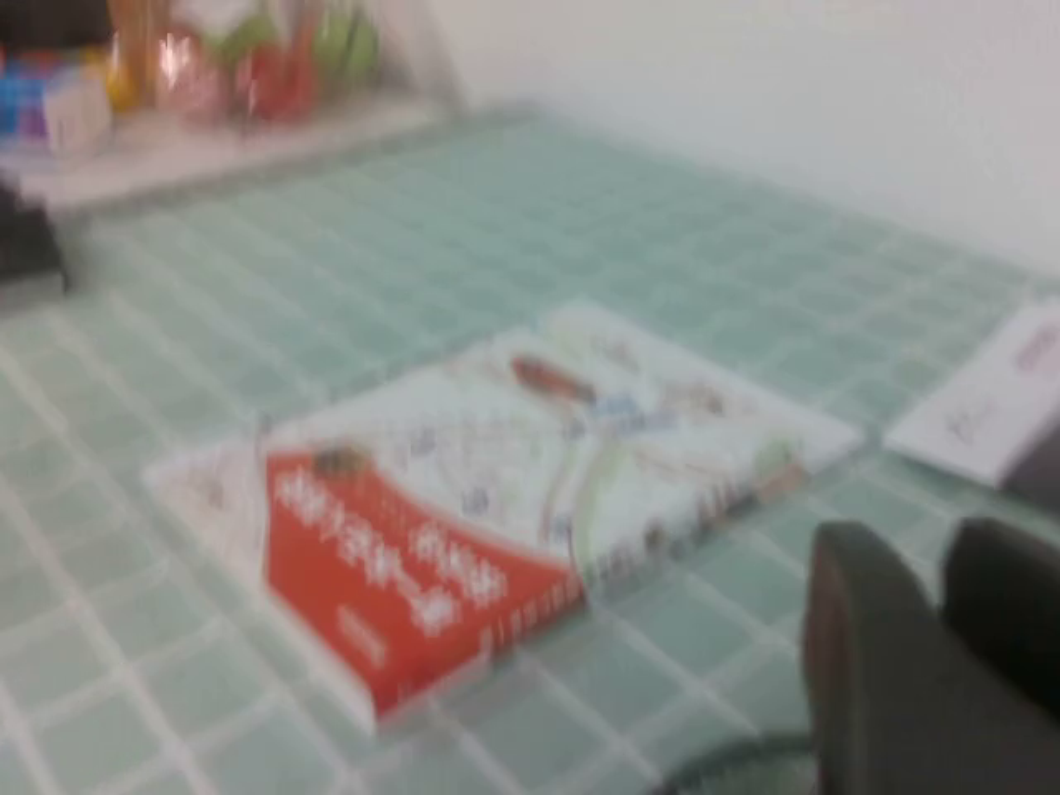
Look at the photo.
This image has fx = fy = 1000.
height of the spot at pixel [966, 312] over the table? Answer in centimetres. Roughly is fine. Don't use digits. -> Zero centimetres.
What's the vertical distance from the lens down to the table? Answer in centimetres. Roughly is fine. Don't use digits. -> Twenty-eight centimetres.
